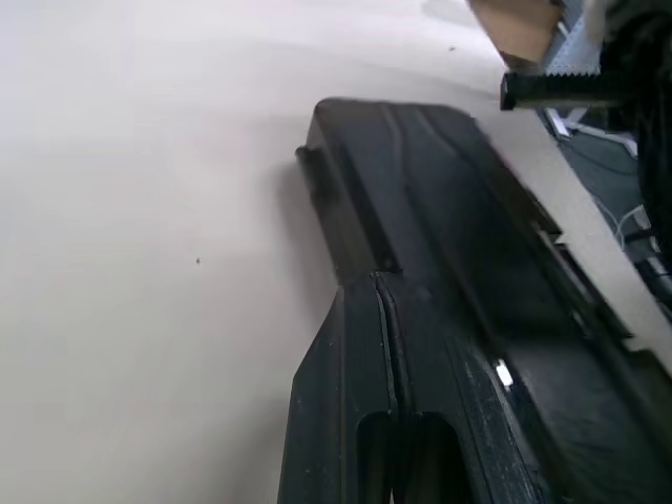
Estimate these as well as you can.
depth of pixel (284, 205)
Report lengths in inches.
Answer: 6.0 in
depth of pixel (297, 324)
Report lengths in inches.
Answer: 4.8 in
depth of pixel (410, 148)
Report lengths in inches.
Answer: 5.9 in
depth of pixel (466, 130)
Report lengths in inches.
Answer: 6.6 in
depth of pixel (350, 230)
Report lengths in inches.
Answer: 5.0 in
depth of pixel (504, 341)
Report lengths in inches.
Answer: 4.0 in
